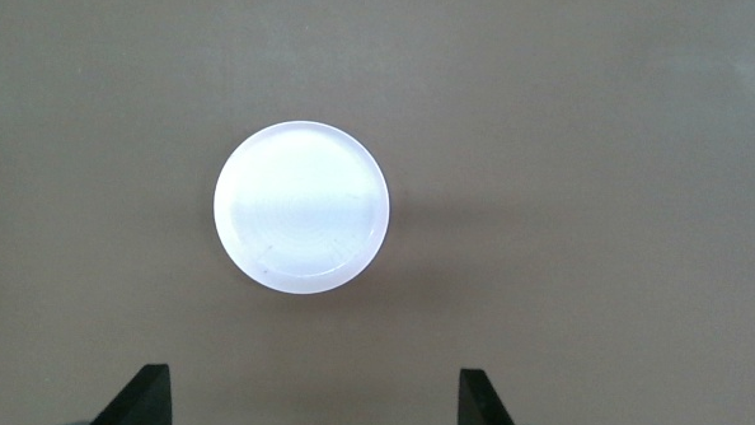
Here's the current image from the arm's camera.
Q1. Starting from the current fingertip position, how should the arm move in the gripper frame to reach the white plate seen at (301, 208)?
[a] 3.9 centimeters left / 0.9 centimeters up / 37.3 centimeters forward
[b] 3.9 centimeters right / 0.9 centimeters up / 37.3 centimeters forward
A1. [a] 3.9 centimeters left / 0.9 centimeters up / 37.3 centimeters forward

